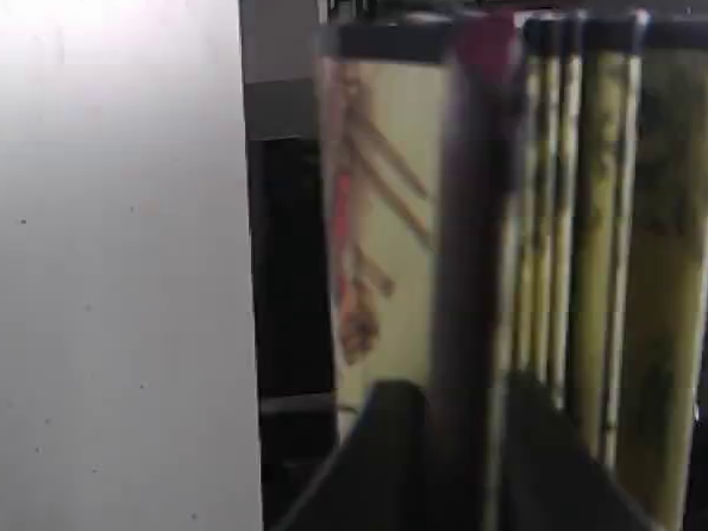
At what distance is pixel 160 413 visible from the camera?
46.7 centimetres

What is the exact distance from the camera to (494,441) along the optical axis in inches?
3.85

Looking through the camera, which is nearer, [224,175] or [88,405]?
[88,405]

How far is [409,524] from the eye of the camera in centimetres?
8.7

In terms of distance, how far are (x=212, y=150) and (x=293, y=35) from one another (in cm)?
162.2

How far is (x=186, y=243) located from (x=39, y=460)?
19.2cm

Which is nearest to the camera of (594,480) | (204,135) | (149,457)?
(594,480)

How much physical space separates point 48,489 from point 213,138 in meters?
0.28

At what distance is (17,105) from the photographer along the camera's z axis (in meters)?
0.35

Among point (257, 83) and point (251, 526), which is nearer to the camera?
point (251, 526)

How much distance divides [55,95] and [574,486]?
0.32m

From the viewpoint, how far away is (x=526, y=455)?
9.5 centimetres

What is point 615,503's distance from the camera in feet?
0.30

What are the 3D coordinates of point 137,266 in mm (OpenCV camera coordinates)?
(-89, 0, 450)

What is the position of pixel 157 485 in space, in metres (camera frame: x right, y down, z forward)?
(-0.080, 0.090, 0.456)

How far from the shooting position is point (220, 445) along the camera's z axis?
56.1 cm

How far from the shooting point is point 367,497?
90 millimetres

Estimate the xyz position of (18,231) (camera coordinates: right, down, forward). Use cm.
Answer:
(-10.3, -1.1, 34.2)

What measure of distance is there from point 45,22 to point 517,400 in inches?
12.20

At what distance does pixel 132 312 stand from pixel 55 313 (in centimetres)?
7.6

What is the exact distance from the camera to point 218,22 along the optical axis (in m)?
0.63

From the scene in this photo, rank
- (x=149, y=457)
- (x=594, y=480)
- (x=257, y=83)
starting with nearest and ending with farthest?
1. (x=594, y=480)
2. (x=149, y=457)
3. (x=257, y=83)

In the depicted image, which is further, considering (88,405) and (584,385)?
(88,405)
